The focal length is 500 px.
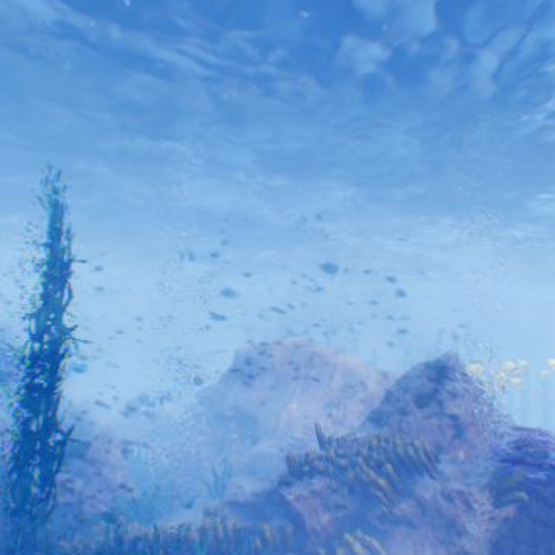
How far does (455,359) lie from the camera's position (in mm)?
10790

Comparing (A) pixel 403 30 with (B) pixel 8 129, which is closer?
(A) pixel 403 30

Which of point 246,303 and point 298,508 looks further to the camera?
point 246,303

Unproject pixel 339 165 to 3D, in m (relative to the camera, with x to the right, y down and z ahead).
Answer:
(2.65, -4.55, 21.09)

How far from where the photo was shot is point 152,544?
8684mm

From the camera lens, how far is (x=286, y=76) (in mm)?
15201

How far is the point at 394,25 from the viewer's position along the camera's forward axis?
41.6 feet

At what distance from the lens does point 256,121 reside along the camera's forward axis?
1804 cm

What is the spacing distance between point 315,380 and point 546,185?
13324 mm

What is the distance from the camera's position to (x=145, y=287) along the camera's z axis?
58.1 metres

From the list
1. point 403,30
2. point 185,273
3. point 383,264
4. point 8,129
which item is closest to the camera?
point 403,30

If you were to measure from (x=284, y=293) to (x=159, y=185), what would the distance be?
109 ft

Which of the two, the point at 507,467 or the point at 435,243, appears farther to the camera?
the point at 435,243

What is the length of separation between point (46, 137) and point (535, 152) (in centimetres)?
1861

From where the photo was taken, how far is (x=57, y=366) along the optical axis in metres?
8.90

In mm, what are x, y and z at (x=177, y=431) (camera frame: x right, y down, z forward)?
(-4991, 7964, 25541)

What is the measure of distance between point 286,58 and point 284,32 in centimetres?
109

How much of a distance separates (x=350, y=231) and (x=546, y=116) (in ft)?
50.1

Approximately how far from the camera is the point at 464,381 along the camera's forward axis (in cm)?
1032

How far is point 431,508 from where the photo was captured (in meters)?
7.86

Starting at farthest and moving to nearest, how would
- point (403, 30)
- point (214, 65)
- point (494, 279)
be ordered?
point (494, 279), point (214, 65), point (403, 30)

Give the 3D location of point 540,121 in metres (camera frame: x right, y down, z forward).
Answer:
(8.72, -5.10, 16.35)

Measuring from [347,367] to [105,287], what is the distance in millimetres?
46503
